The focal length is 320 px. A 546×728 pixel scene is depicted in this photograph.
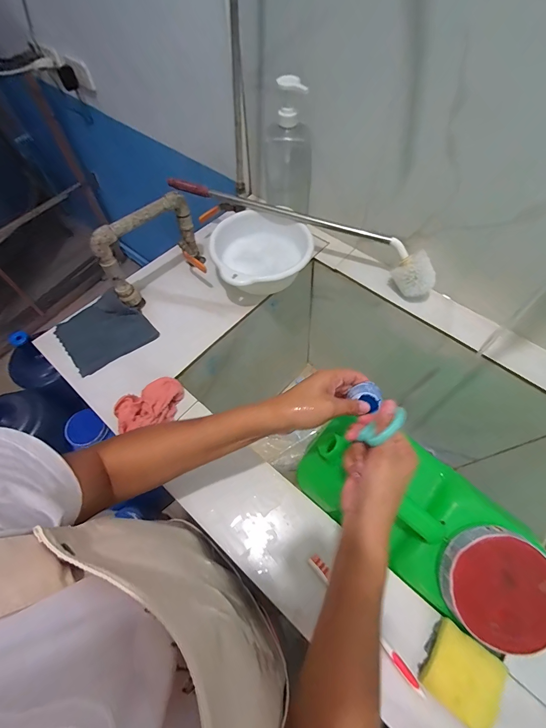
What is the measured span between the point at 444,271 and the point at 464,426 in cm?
36.3

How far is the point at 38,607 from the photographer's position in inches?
6.84

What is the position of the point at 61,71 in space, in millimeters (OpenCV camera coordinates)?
(-686, -946, 1022)

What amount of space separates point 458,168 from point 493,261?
0.553 ft

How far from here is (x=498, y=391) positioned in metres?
0.616

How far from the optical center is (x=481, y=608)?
0.348 meters

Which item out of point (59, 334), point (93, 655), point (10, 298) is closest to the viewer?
point (93, 655)

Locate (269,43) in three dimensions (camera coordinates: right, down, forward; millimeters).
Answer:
(-7, -595, 585)

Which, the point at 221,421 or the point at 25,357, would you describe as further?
the point at 25,357

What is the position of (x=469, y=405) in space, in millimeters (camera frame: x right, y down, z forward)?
(426, 90, 684)

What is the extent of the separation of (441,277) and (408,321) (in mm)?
104

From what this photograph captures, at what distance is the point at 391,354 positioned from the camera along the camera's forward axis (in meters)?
0.753

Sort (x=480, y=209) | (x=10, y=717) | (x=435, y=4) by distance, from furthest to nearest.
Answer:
(x=480, y=209) → (x=435, y=4) → (x=10, y=717)

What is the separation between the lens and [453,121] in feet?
1.575

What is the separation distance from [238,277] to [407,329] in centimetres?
37.3

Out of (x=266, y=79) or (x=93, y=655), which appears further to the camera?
(x=266, y=79)

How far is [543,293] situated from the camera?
521 mm

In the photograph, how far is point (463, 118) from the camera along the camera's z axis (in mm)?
474

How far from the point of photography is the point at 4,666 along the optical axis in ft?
0.487

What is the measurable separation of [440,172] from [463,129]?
0.063 m

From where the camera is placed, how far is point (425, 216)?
0.587m

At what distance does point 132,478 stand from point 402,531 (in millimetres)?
355

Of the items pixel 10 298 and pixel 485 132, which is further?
pixel 10 298
